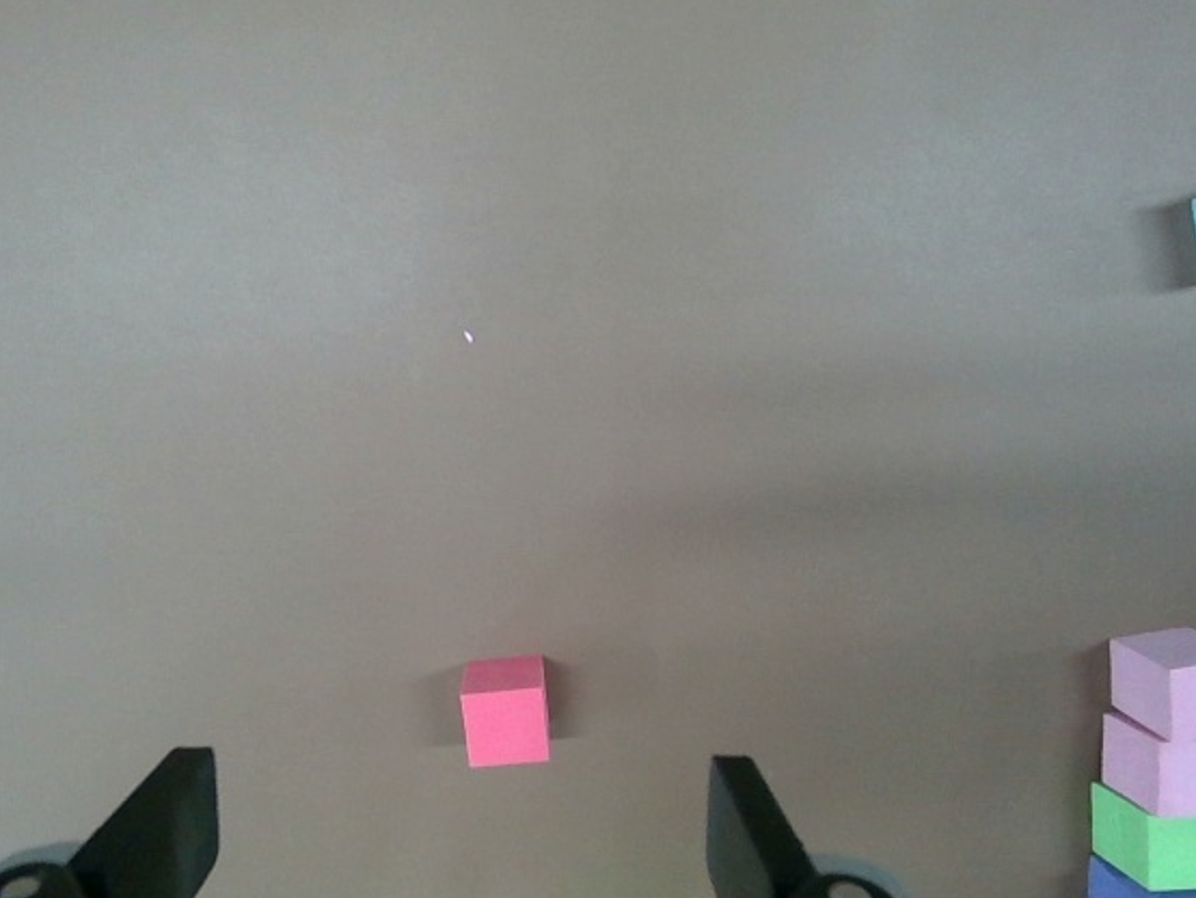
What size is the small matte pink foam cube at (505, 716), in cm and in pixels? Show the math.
Actual size ≈ 7.7 cm
Edge pixels: (501, 660), (510, 763)
Size in pixels = √((510 - 501)² + (763 - 660)²) = 103 px
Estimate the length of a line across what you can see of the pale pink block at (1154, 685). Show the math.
Actual size ≈ 7.4 cm
Edge pixels: (1154, 633), (1154, 730)
Size in pixels = 730 - 633 = 97 px
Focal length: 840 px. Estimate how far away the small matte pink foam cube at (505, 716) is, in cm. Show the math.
Distance from the camera = focal length · actual size / size in pixels = 840 · 7.7 / 103 = 62.8 cm
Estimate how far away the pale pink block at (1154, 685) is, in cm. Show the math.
Distance from the camera = focal length · actual size / size in pixels = 840 · 7.4 / 97 = 64.1 cm
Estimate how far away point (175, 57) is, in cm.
57.2
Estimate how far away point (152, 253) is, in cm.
60.0
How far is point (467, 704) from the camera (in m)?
0.612
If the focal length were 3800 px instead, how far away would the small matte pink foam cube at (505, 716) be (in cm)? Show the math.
Distance from the camera = focal length · actual size / size in pixels = 3800 · 7.7 / 103 = 284.1 cm
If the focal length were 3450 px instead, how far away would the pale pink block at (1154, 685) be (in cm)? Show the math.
Distance from the camera = focal length · actual size / size in pixels = 3450 · 7.4 / 97 = 263.2 cm
